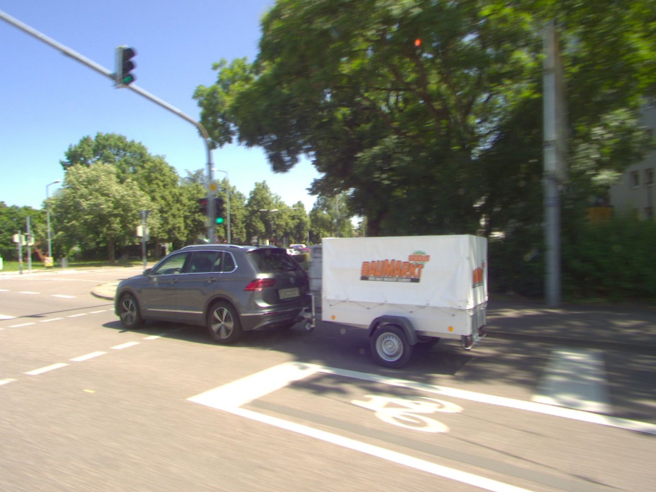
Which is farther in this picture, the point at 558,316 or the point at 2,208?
the point at 2,208

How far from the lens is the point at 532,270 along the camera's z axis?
999 cm

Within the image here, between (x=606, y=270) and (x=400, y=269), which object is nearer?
(x=400, y=269)

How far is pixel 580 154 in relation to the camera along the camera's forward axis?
1108 cm

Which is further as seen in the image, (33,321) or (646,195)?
(646,195)

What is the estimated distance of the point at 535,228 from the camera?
408 inches

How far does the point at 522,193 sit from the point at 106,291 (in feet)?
48.0

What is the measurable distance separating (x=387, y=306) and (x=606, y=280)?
6.63m

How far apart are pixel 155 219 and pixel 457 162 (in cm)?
4474

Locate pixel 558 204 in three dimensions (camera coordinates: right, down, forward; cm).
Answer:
(524, -90, 952)

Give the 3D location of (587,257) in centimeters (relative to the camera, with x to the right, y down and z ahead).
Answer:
(587, 25, 951)

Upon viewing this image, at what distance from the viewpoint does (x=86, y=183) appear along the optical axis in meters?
45.3

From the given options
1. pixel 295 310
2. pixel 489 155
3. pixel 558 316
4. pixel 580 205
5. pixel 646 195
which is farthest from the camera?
pixel 646 195

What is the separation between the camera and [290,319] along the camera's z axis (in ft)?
21.2

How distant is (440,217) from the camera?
11.6 metres

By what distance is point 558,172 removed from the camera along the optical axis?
8459 millimetres

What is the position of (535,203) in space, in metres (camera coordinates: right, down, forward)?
(5.14, -1.02, 10.36)

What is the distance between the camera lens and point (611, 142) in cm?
1160

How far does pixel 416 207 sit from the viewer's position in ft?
40.4

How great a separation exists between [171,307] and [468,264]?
17.0ft

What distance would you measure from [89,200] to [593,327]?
4731 cm

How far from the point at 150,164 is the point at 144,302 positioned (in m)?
56.3

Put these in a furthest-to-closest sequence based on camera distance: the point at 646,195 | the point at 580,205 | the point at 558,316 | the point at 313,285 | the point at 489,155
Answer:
the point at 646,195, the point at 489,155, the point at 580,205, the point at 558,316, the point at 313,285
